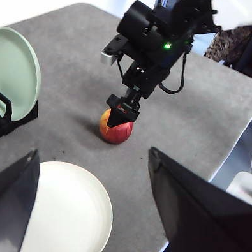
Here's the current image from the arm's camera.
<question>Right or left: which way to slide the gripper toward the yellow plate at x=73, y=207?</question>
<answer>Left, that's it.</answer>
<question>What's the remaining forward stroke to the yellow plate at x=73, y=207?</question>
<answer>30 centimetres or so.</answer>
